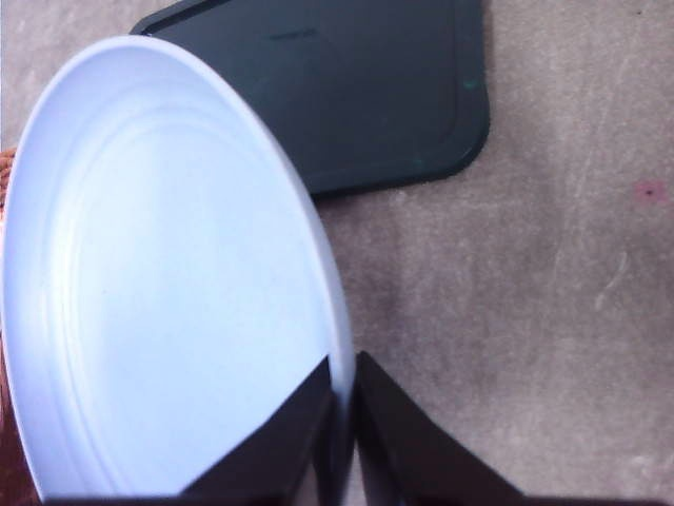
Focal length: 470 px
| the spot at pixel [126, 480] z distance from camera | 19 centimetres |
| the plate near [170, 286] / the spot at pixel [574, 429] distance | 16 centimetres |
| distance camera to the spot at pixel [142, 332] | 19 centimetres |
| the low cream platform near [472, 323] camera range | not in view |
